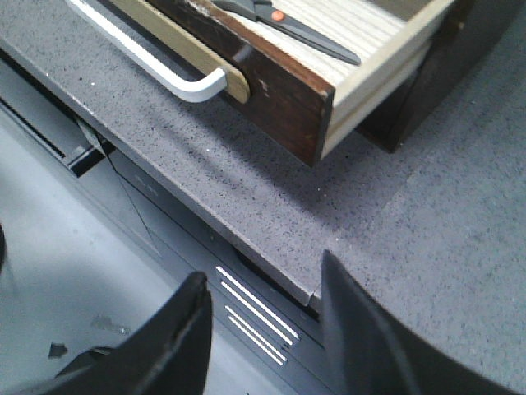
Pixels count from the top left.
Can you say whether moving the gripper left would take it toward the white handle at (x=198, y=90)? Write 1 for yes and 0 for no. 1
left or right: the scissors at (x=315, y=41) position relative to gripper in the image? right
For the white handle at (x=198, y=90), the stationary target, which direction must the drawer at (x=306, y=96) be moved horizontally in the image? left
Should the gripper go up or down in the frame to retreat from the white handle at (x=198, y=90)? down
Moving the gripper 20 cm ahead, are its fingertips carried past the drawer at (x=306, y=96)? Write 1 for yes and 0 for no. 1
